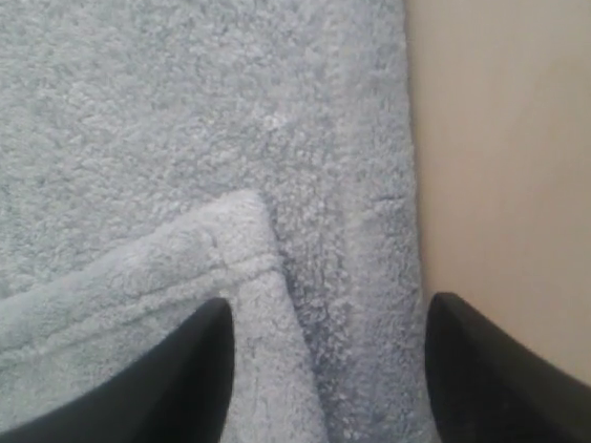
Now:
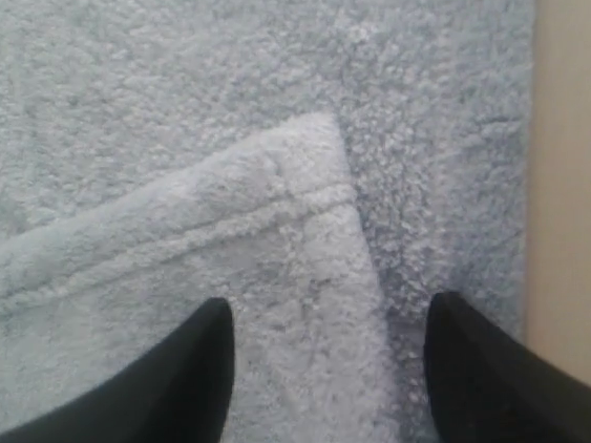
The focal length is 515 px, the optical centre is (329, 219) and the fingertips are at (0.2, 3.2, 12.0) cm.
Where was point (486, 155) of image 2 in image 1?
[380, 228]
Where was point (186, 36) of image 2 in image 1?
[130, 124]
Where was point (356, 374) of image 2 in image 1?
[287, 419]
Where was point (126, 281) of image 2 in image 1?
[95, 341]
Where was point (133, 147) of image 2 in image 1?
[95, 219]
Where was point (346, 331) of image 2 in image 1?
[277, 382]
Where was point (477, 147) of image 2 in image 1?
[372, 220]
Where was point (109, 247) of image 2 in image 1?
[78, 311]
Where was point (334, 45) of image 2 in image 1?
[254, 132]
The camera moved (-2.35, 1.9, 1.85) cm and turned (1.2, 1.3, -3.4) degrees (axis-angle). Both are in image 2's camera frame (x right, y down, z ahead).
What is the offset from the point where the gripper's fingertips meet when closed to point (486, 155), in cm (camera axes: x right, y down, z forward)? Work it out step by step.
Match in image 1: (380, 228)
Lens distortion: small
Corrected for the turn = (380, 228) rotated by (-1.2, -1.3, 3.4) degrees = (367, 241)
Shift in x = 367 − 486 = -119 px
Pixels from centre = 367 − 329 = 38 px
Depth = (focal length × move right − pixels from centre × move ahead) / shift = (515 × (-2.35) − 38 × 1.85) / (-119) = (-1210.25 − 70.3) / (-119) = -1280.55 / (-119) = 10.8 cm
Right of the camera = (x − centre x) × depth / focal length = (486 − 329) × 10.8 / 515 = 3.3 cm
Down from the camera = (y − centre y) × depth / focal length = (155 − 219) × 10.8 / 515 = -1.3 cm
From the fingertips = (right, down, depth) − fingertips = (3.3, -1.3, 10.8) − (0.2, 3.2, 12.0) = (3.1, -4.5, -1.2) cm
Between the fingers? no
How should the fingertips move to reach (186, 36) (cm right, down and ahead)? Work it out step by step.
Match in image 1: (130, 124)
Lens distortion: small
Corrected for the turn = (130, 124) rotated by (-1.2, -1.3, 3.4) degrees = (123, 122)
Shift in y = 122 − 36 = 86 px
Pixels from centre = 122 − 219 = -97 px
Depth = (focal length × move down − pixels from centre × move ahead) / shift = (515 × 1.9 − (-97) × 1.85) / 86 = (978.5 − (-179.45)) / 86 = 1157.95 / 86 = 13.5 cm
Right of the camera = (x − centre x) × depth / focal length = (186 − 329) × 13.5 / 515 = -3.7 cm
Down from the camera = (y − centre y) × depth / focal length = (36 − 219) × 13.5 / 515 = -4.8 cm
From the fingertips = (right, down, depth) − fingertips = (-3.7, -4.8, 13.5) − (0.2, 3.2, 12.0) = (-3.9, -8.0, 1.5) cm
Between the fingers? no
